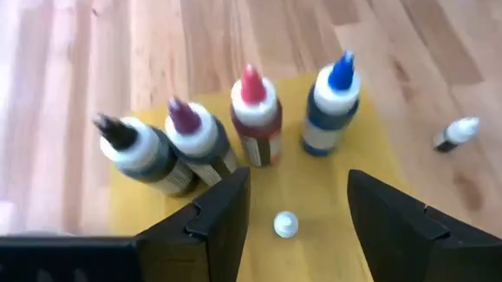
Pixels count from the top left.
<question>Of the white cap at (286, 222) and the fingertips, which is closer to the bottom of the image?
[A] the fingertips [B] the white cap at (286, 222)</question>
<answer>[B]</answer>
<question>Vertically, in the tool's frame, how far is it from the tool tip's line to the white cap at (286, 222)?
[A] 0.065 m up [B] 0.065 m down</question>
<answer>[B]</answer>
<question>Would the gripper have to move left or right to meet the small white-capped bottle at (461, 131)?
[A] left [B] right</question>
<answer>[B]</answer>
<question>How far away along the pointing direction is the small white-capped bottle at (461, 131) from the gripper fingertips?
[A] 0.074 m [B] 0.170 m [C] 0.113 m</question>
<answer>[C]</answer>
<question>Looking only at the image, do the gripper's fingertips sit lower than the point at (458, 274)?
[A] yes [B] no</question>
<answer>[B]</answer>
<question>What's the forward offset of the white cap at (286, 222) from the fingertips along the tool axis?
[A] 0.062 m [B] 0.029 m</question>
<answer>[A]</answer>
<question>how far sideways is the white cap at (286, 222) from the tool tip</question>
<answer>0.006 m to the left</answer>
